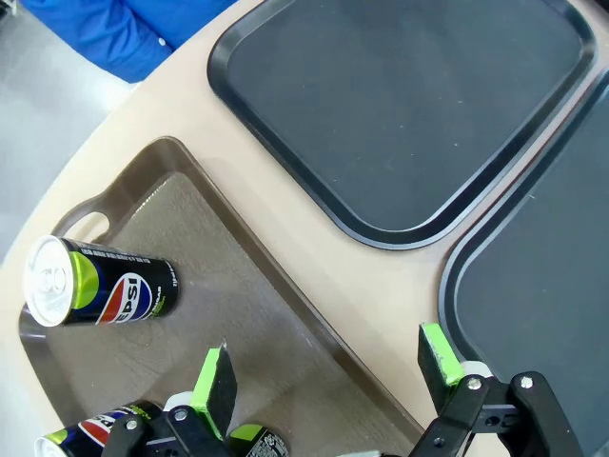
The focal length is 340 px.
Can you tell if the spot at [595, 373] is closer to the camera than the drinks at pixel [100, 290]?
no
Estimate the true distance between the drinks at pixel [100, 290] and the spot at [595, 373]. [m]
My estimate is 0.370 m.
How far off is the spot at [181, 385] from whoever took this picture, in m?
0.255 m.
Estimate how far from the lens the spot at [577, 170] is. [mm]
Maybe 223 mm.
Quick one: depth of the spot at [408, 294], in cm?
It's roughly 23.8 cm from the lens.
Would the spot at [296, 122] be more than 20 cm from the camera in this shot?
yes
